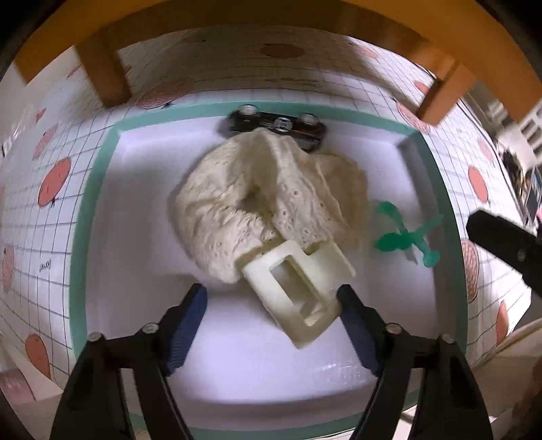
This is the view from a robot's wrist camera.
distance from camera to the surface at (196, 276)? Approx. 126 mm.
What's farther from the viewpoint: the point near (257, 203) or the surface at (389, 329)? The point near (257, 203).
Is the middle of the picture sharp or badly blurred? Fairly sharp
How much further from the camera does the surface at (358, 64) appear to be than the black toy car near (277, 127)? Approx. 108 mm.
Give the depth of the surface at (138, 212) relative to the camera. Approx. 135 mm.
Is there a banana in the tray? No, there is no banana in the tray.
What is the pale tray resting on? A patterned fabric
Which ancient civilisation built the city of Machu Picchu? Machu Picchu was built by the Inca in the fifteenth century.
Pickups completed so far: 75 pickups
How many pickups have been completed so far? 75 pickups
